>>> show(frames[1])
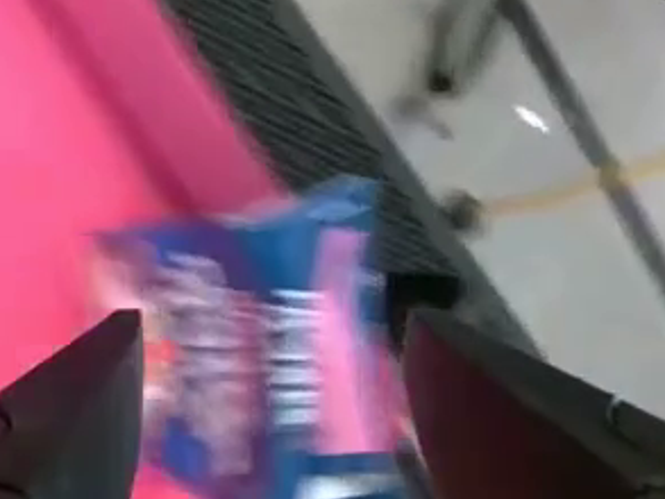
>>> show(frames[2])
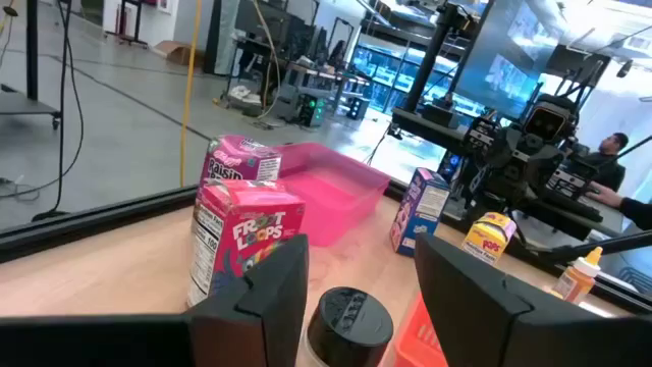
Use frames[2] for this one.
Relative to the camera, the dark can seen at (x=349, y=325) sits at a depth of 15.8 cm.
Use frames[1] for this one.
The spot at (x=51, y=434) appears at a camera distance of 6.5 cm.
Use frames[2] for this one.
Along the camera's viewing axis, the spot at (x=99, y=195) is 183.4 cm out.
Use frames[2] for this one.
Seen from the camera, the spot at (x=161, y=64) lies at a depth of 538.0 cm.
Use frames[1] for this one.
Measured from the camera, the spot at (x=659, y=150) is 178.4 cm away.
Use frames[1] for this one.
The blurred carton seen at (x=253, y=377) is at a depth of 16.4 cm.
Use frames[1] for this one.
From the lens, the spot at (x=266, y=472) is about 16.0 cm away.
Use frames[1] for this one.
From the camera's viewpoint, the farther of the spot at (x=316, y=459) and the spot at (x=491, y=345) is the spot at (x=316, y=459).
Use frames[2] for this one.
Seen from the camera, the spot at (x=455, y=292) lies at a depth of 7.8 cm.
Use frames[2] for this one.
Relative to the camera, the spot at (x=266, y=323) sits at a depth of 6.1 cm.
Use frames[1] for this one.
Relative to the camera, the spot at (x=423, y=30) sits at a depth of 142.8 cm.
